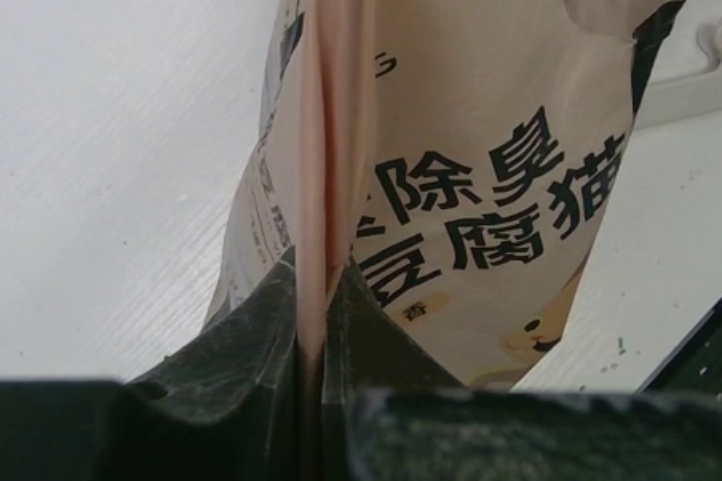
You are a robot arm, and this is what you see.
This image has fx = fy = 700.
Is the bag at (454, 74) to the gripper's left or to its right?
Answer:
Right
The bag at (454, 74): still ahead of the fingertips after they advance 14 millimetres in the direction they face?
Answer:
Yes
